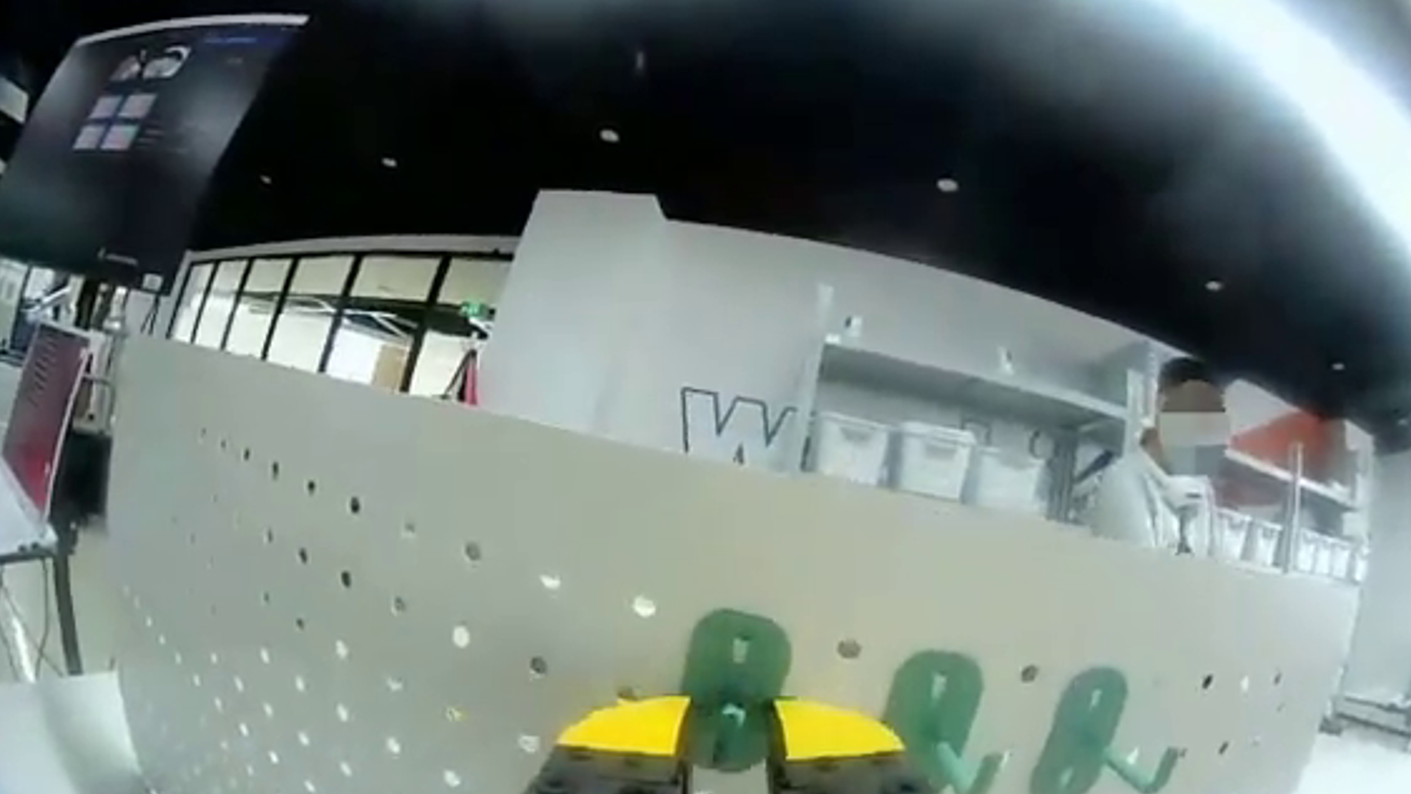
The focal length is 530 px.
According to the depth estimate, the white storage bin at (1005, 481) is 1923 millimeters from the camera.
